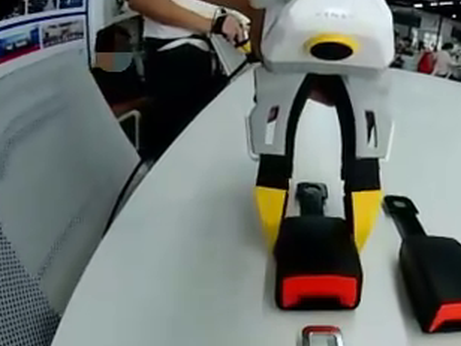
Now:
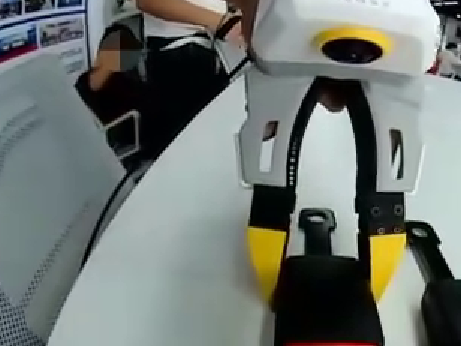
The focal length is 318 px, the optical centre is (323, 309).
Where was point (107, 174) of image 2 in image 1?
[123, 161]
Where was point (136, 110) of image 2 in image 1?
[137, 109]
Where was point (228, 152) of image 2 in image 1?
[234, 135]
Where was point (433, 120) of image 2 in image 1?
[422, 114]
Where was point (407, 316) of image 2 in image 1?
[386, 264]
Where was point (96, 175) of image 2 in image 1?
[113, 160]
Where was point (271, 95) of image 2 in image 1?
[274, 87]
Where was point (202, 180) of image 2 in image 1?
[210, 164]
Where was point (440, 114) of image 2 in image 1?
[430, 109]
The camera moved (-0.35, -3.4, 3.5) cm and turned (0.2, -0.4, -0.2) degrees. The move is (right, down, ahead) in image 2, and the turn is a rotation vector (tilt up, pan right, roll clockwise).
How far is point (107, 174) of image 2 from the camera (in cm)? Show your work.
In image 1: (123, 161)
Lens distortion: too large to triangulate
Estimated depth ≈ 26.7 cm
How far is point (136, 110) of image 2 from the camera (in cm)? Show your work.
In image 1: (137, 109)
Lens distortion: too large to triangulate
Estimated depth ≈ 126.1 cm
